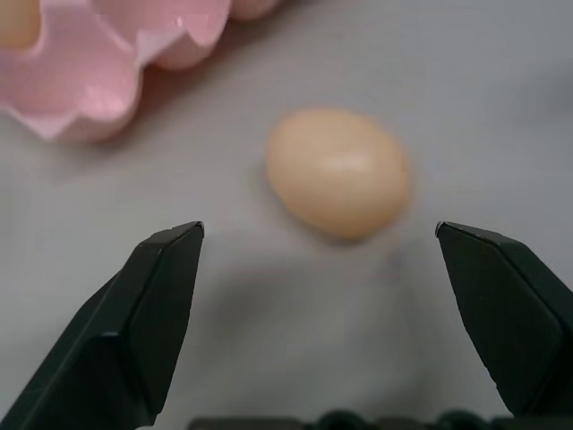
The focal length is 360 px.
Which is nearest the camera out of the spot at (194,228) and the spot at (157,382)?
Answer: the spot at (157,382)
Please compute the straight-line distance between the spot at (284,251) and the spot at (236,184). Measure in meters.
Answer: 0.03 m
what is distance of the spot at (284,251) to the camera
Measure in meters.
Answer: 0.12 m
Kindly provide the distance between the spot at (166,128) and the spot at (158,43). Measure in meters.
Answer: 0.03 m
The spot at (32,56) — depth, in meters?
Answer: 0.12 m
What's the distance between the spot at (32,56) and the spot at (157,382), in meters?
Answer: 0.12 m
